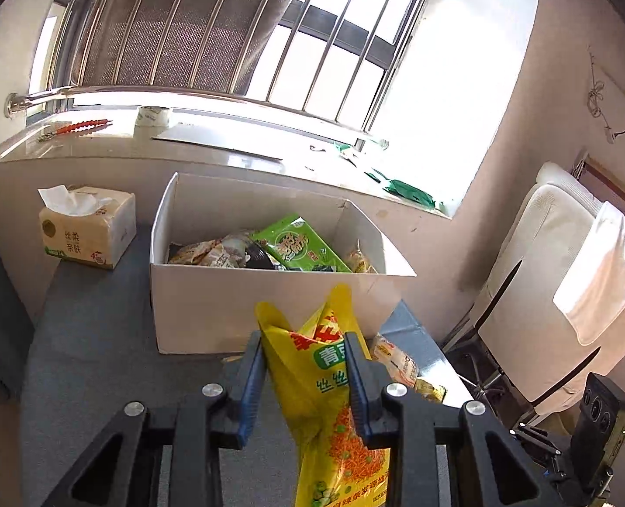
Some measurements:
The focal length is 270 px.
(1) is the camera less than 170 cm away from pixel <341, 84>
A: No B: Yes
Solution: B: Yes
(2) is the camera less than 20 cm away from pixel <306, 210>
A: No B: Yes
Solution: A: No
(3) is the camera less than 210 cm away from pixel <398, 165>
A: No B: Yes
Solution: B: Yes
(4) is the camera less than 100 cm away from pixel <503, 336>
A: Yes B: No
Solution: A: Yes
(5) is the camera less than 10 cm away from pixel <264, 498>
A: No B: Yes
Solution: A: No
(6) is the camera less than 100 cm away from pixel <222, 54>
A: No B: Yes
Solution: B: Yes
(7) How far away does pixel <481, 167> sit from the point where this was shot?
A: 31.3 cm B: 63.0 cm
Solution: B: 63.0 cm
